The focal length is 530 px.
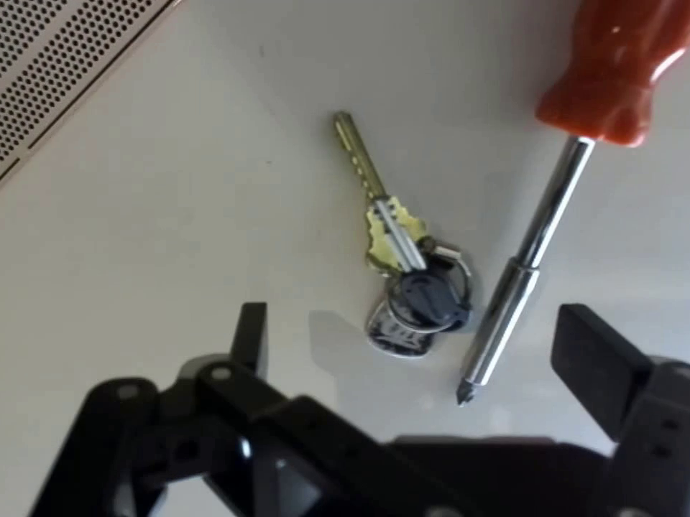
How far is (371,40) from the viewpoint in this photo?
152 millimetres

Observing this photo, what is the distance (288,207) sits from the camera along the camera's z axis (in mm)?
171

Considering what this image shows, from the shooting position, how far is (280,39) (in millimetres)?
151

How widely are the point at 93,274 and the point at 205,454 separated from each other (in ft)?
0.301

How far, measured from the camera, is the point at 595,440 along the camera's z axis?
0.720ft

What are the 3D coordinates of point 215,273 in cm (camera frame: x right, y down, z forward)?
(-4.5, 0.5, 17.9)

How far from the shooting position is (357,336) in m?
0.193

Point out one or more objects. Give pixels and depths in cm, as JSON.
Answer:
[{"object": "keys", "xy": [433, 296], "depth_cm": 17.8}, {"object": "white windowsill", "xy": [201, 238], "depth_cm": 17.3}, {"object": "red-handled screwdriver", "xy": [507, 309], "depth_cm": 18.7}]

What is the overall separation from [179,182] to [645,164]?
0.486 ft

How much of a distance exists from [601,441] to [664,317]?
58 mm

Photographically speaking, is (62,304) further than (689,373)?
Yes

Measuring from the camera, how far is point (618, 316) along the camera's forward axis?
0.196 meters

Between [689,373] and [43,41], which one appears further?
[43,41]

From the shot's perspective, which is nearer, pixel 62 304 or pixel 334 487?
pixel 334 487

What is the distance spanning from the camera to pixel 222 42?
0.493 feet

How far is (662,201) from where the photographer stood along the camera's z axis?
0.586ft

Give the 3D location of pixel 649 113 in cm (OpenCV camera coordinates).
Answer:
(7.8, -3.7, 14.0)

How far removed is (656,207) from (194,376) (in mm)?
156
